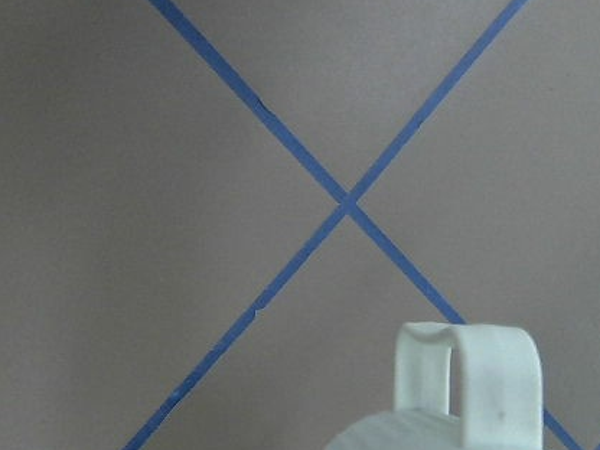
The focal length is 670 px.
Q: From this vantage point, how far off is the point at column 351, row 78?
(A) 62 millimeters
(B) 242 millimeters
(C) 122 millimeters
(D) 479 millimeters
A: (D) 479 millimeters
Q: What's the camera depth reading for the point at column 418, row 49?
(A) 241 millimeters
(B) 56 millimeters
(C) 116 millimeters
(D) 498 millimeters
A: (D) 498 millimeters
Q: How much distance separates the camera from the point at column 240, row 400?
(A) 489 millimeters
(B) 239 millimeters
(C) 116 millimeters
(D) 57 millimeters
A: (A) 489 millimeters
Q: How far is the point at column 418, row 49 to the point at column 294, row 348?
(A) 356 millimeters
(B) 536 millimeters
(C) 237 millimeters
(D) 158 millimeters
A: (C) 237 millimeters
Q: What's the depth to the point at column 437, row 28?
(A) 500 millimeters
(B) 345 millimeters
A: (A) 500 millimeters
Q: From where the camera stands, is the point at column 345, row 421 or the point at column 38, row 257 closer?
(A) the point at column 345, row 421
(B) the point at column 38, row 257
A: (B) the point at column 38, row 257
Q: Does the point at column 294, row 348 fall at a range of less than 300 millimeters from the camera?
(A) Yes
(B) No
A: (B) No
